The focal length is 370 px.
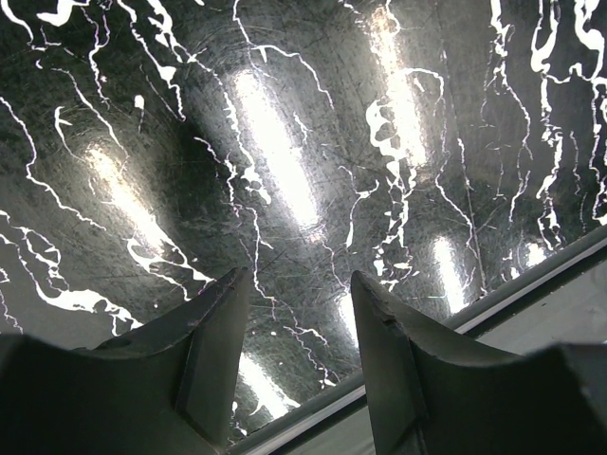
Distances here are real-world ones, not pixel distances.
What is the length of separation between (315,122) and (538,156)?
190mm

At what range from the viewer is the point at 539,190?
303 millimetres

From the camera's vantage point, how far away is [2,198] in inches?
7.36

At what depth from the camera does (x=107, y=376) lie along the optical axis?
0.154ft

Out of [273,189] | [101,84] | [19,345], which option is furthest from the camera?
[273,189]

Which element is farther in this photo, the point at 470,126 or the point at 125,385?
the point at 470,126

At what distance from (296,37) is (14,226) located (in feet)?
0.60

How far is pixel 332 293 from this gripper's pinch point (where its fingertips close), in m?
0.13

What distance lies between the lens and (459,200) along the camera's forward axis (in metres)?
0.28

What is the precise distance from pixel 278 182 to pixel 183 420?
0.17m

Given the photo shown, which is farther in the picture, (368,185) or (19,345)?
(368,185)

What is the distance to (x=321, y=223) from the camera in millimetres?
251

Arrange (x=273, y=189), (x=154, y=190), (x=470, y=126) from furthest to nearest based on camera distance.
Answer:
1. (x=470, y=126)
2. (x=273, y=189)
3. (x=154, y=190)

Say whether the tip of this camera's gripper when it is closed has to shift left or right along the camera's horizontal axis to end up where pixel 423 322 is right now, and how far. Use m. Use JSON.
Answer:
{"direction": "right", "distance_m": 0.032}

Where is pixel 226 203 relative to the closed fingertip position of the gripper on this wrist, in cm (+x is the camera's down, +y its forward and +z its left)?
(-3.6, 7.5, 4.6)

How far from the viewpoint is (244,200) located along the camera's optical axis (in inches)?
8.96

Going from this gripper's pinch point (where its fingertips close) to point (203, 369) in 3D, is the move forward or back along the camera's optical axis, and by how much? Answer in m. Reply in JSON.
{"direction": "back", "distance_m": 0.063}

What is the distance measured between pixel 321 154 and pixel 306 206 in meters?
0.03

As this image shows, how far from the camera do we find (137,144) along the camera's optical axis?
197 millimetres

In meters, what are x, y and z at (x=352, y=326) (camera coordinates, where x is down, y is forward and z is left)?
(0.076, 0.294, -0.038)

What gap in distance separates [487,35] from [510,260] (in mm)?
187

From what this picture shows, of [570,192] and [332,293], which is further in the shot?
[570,192]

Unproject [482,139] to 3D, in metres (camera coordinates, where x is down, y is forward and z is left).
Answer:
(-0.066, 0.267, -0.129)

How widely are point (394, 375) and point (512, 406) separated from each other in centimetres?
4.4

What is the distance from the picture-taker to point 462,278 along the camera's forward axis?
313 mm

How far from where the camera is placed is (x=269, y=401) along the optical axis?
296 mm

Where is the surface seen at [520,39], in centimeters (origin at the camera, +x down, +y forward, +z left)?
(-12.9, 24.6, -14.5)
